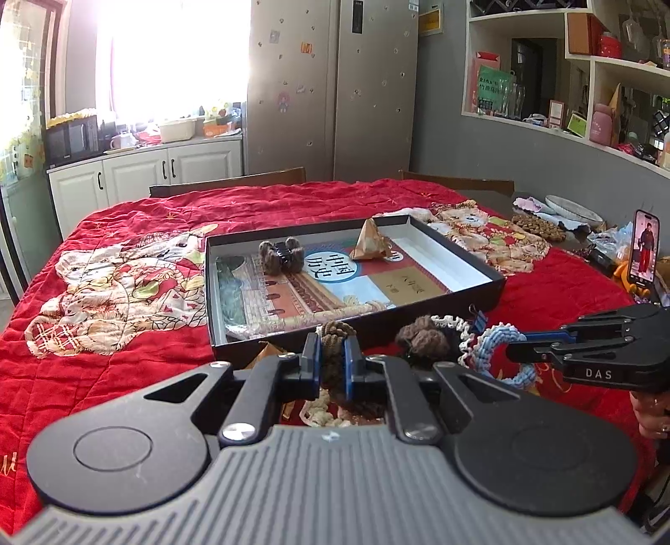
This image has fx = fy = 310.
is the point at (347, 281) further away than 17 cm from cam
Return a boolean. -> True
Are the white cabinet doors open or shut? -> The white cabinet doors are shut.
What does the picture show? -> A black gripper reaches toward a table with a red quilted cover, where a shallow box and several hair ties or similar fuzzy items lie.
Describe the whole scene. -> A table with a red patterned quilted cover holds a shallow black-edged box with a few small items in and around it. A black gripper fills the foreground, and another black device and a phone are at the right. Behind the table are a silver fridge, white cabinets under a bright window, and white wall shelves.
